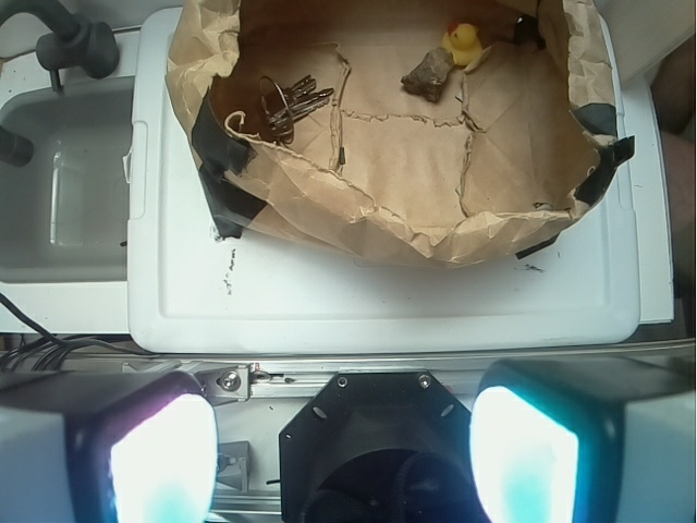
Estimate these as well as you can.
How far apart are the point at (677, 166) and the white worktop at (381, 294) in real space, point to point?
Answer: 28.3 centimetres
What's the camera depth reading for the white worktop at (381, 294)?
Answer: 27.6 centimetres
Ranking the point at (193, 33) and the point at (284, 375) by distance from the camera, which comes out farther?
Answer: The point at (284, 375)
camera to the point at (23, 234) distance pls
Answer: 31.2 centimetres
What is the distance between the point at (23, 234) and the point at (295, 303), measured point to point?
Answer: 26.8 centimetres
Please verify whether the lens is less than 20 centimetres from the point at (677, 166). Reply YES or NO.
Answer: NO
